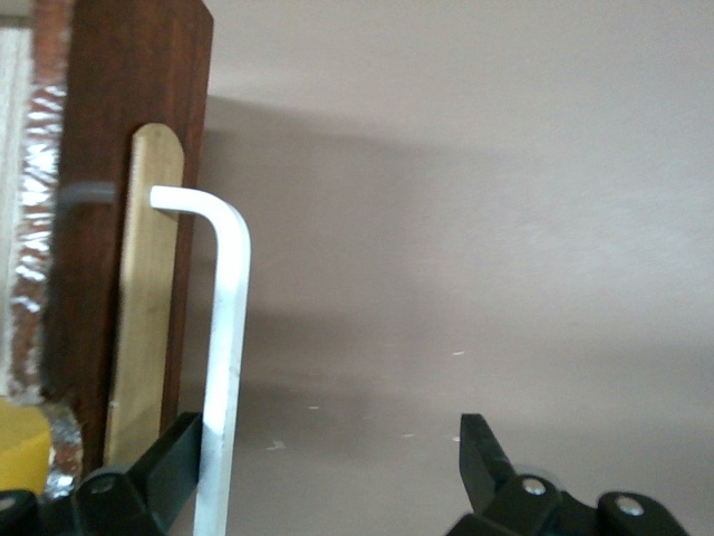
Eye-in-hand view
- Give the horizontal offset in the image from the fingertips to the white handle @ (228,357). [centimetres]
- 3.3 cm to the left
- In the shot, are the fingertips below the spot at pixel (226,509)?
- no
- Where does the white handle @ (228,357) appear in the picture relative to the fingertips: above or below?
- above
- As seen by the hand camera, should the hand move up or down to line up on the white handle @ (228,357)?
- up
